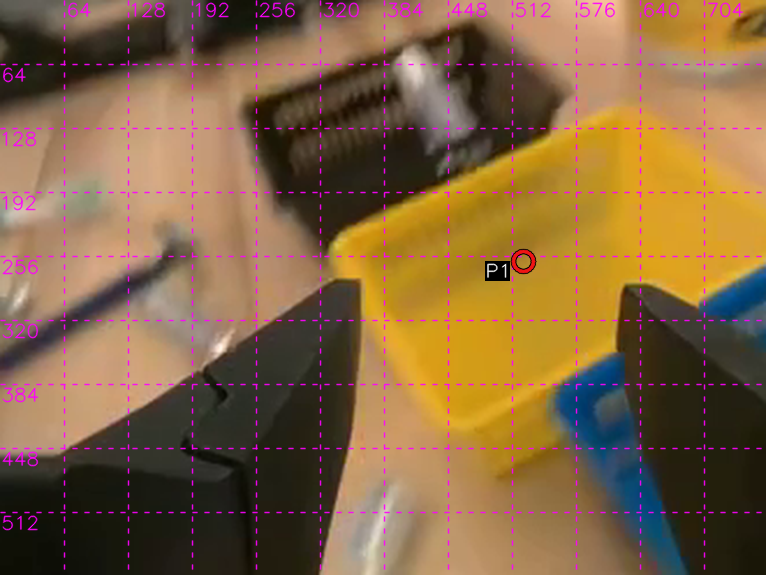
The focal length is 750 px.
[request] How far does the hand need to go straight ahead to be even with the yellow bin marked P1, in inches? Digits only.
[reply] 9.1
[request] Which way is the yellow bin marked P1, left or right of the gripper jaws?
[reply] right
